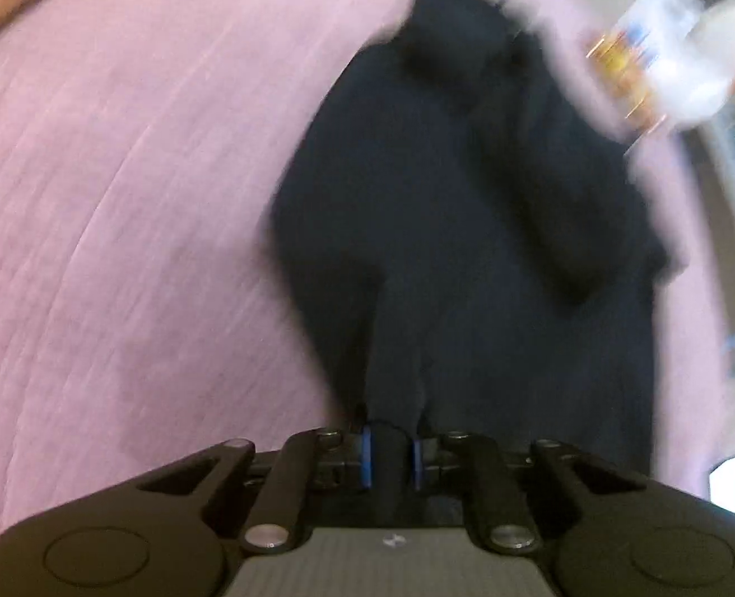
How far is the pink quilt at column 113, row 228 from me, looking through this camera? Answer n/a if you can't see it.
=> About 16.7 centimeters from the camera.
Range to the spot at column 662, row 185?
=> I'd say 73.1 centimeters.
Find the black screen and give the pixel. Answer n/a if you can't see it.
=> n/a
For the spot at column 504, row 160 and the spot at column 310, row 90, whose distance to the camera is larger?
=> The farther one is the spot at column 504, row 160.
